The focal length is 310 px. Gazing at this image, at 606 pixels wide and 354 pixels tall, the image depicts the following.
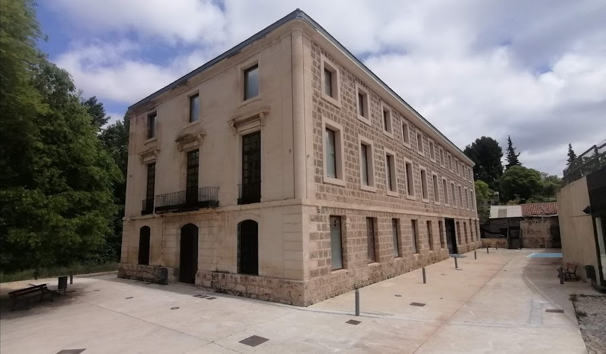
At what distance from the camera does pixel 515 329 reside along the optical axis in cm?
718

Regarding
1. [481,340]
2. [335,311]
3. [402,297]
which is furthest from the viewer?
[402,297]

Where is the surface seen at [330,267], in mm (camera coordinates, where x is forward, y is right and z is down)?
(11383, 1000, 3321)

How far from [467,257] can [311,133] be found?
768 inches

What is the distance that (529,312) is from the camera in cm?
860

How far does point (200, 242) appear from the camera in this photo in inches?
539

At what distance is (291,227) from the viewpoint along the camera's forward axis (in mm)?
10656

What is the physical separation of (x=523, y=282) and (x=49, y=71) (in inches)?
653

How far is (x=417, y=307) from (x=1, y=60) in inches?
412

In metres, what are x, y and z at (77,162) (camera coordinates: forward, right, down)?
(5.08, -3.70, -0.24)

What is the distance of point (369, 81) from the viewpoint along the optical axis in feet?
52.9

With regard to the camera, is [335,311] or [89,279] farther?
[89,279]

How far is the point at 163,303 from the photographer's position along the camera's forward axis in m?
10.5

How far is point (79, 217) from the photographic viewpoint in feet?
21.4

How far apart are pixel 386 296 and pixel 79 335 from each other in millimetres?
9023

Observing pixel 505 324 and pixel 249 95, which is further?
pixel 249 95

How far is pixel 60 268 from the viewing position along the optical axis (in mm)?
5555

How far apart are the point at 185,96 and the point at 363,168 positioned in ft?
32.3

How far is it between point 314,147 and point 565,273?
1201 cm

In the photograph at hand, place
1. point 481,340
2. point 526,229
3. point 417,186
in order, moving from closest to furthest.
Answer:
1. point 481,340
2. point 417,186
3. point 526,229

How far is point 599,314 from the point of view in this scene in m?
8.12

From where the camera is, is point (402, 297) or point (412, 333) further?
point (402, 297)

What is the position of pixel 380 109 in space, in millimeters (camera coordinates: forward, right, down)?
(17375, 4315, -3787)
